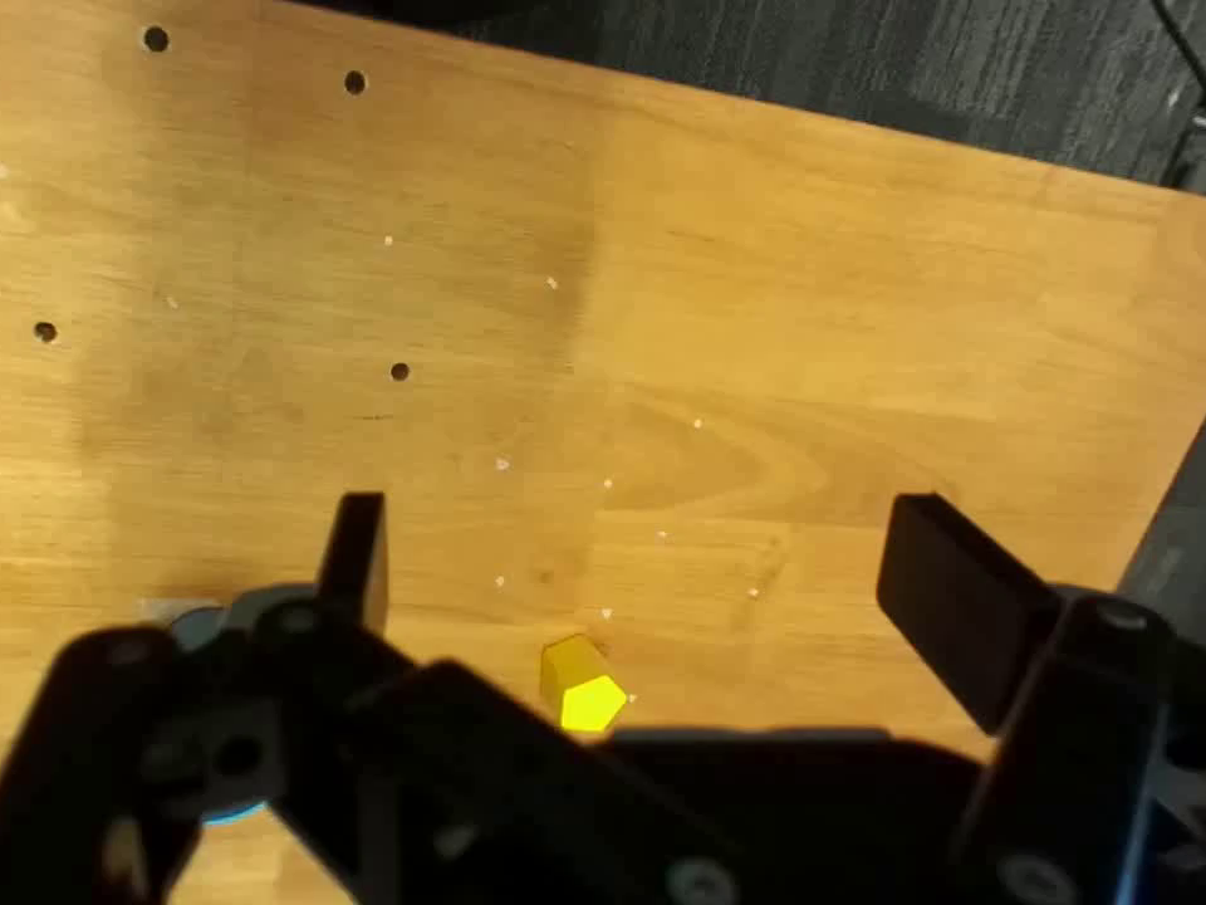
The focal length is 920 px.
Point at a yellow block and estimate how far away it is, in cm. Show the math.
Location: (582, 693)
Endpoints: (548, 704), (607, 670)
Span in pixels = sqrt((607 - 548)^2 + (704 - 670)^2) = 68 px
Real span: about 4.1 cm
Depth = focal length * real span / span in pixels = 920 * 4.1 / 68 = 55.5 cm
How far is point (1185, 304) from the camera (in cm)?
55.5
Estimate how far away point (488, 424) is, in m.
0.480
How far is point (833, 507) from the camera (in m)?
0.553
